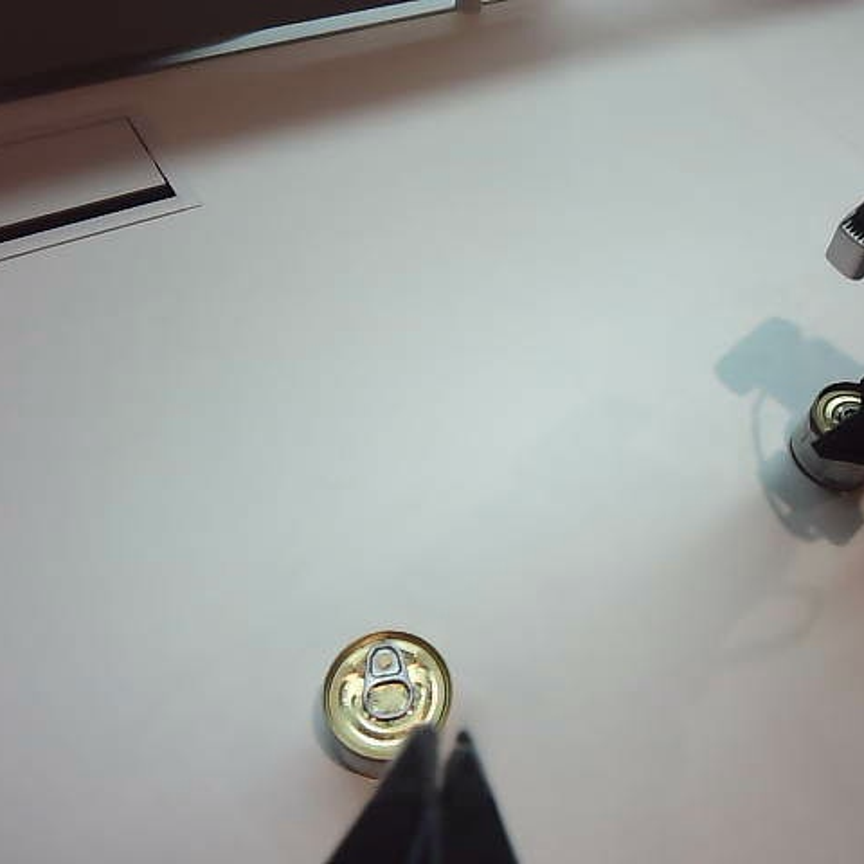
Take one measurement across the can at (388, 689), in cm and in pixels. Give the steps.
True size ≈ 5.0 cm
Opposite edges: (330, 737), (436, 651)
Apparent size = sqrt((436 - 330)^2 + (737 - 651)^2) = 136 px
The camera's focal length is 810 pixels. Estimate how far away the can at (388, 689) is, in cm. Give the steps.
Depth = focal length * true size / apparent size = 810 * 5.0 / 136 = 29.8 cm
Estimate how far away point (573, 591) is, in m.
0.43
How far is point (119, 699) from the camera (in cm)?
36.6
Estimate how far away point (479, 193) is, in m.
0.60
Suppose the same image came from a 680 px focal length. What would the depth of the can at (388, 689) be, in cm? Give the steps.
Depth = focal length * true size / apparent size = 680 * 5.0 / 136 = 25.0 cm
